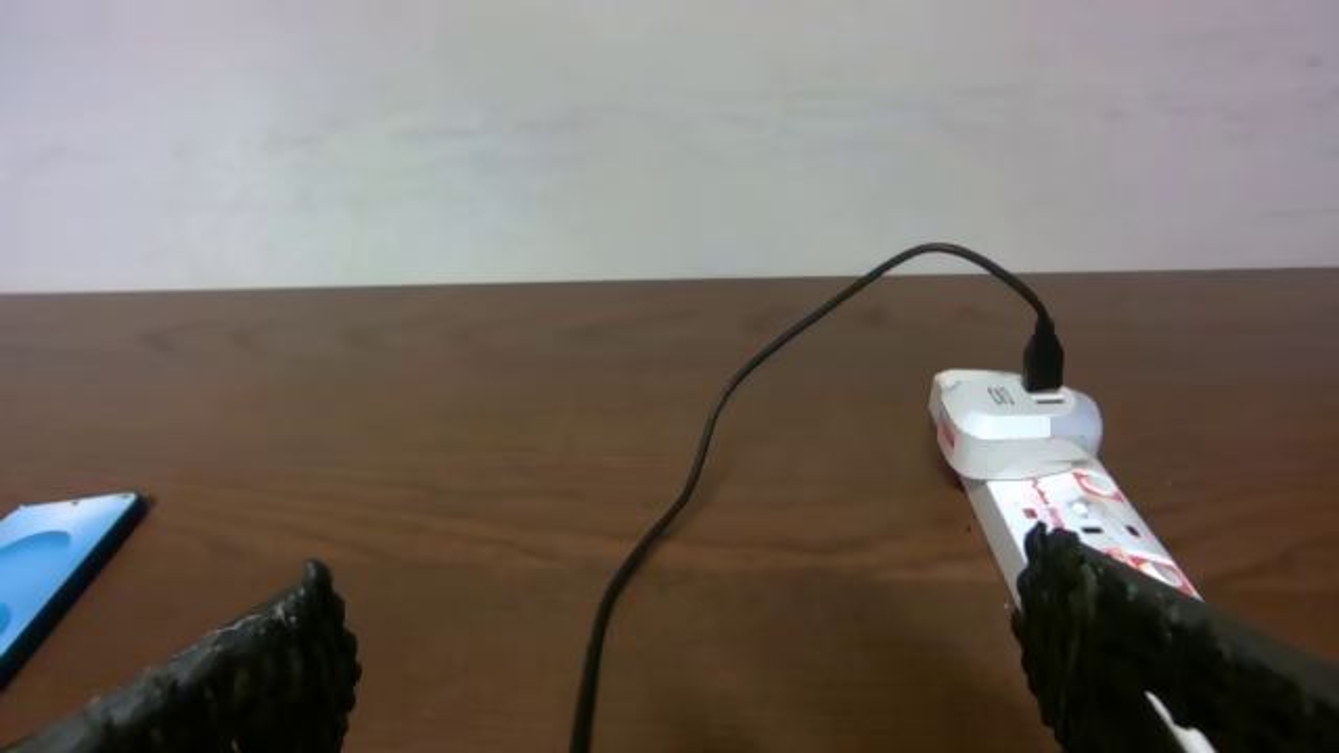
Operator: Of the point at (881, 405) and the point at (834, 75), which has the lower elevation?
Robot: the point at (881, 405)
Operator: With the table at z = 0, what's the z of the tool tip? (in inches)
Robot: 6.6in
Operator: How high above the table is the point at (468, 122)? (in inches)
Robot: 5.8in
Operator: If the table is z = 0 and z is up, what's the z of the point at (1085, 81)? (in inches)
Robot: 6.0in
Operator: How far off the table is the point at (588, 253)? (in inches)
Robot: 1.1in
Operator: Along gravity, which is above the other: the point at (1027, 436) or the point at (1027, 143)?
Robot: the point at (1027, 143)
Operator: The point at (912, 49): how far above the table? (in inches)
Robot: 7.2in
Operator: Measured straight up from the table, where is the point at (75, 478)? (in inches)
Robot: 0.0in
